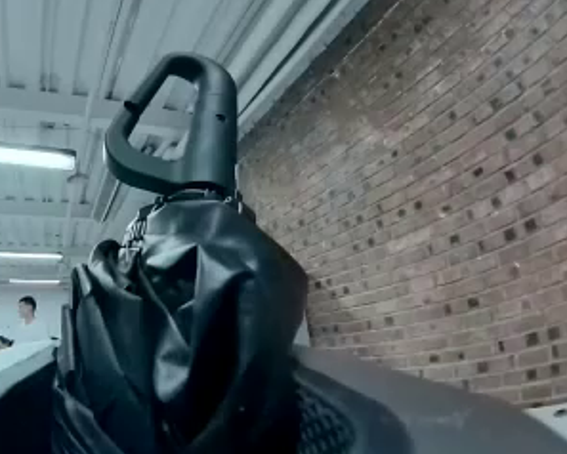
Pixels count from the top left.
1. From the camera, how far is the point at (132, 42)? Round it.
1.4 meters.
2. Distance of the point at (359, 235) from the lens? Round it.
1.4 meters.
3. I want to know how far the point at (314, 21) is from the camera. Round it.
1.3 meters.
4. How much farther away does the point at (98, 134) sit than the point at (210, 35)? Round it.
0.4 meters.
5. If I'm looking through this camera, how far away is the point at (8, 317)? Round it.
3.0 meters.
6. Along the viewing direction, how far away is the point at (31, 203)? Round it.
2.5 meters.
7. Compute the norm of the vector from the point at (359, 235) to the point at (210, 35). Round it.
1.4 meters.
